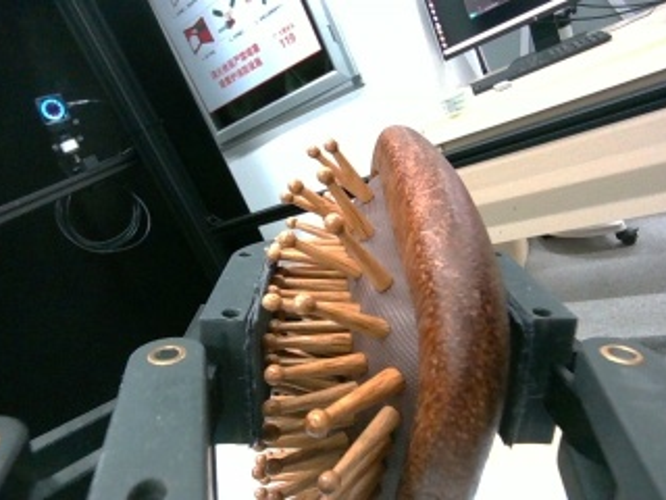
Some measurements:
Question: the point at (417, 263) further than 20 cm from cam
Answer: no

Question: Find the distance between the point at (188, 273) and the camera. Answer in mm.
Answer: The depth is 1528 mm.

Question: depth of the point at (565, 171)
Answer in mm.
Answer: Roughly 1201 mm from the viewpoint.

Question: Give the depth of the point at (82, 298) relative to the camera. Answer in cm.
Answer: Roughly 129.3 cm from the viewpoint.

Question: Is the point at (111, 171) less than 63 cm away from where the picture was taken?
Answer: no

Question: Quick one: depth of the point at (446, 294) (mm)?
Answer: Looks like 68 mm.

